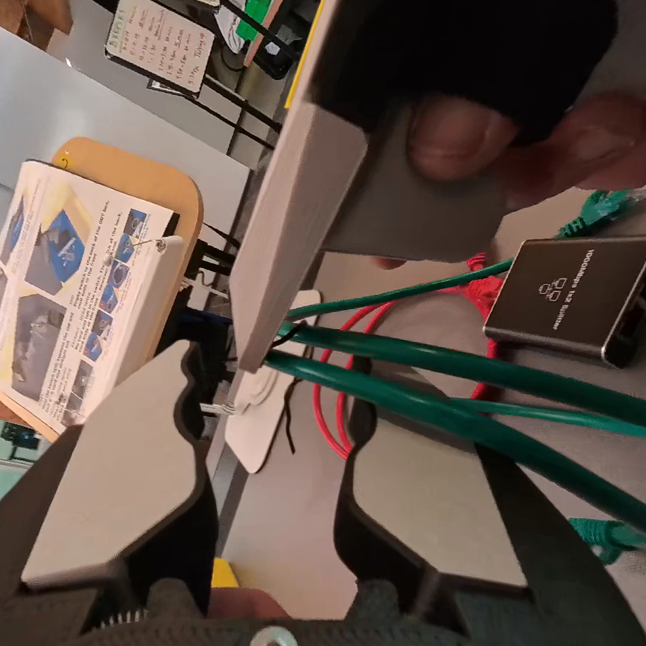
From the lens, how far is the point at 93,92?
4.12m

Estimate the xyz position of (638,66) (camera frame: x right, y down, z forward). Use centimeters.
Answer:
(7.2, -5.8, 11.4)

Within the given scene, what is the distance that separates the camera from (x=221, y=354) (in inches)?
76.77

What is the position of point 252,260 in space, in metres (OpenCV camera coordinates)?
(-0.019, -0.014, 0.099)

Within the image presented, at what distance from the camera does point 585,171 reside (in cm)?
13.2

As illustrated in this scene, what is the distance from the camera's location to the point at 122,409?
87 mm

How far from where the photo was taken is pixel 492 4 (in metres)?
0.08

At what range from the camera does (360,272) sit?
403 millimetres

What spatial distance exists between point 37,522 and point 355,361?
0.275 feet

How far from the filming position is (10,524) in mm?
57

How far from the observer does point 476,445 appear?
0.282 ft

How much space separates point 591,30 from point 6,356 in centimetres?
58.6

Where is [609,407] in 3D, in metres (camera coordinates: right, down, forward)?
(0.058, 0.019, 0.089)

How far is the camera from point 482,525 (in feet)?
0.22
